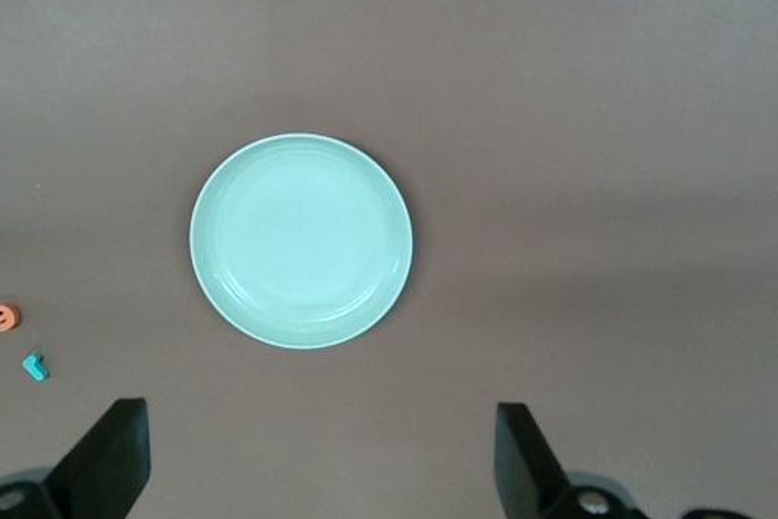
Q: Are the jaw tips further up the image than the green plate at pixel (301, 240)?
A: no
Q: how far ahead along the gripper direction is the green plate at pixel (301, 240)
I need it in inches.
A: 15.1 inches
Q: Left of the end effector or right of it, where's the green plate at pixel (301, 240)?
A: left
